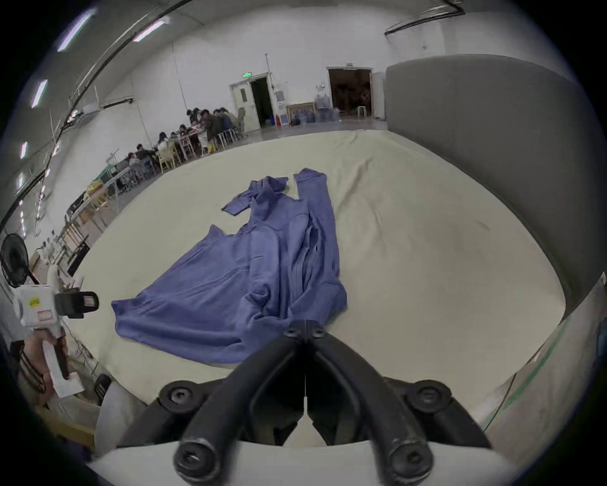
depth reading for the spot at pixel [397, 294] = 23.4 centimetres.
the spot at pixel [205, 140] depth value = 378.2 centimetres.
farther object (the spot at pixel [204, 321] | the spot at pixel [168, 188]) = The spot at pixel [168, 188].
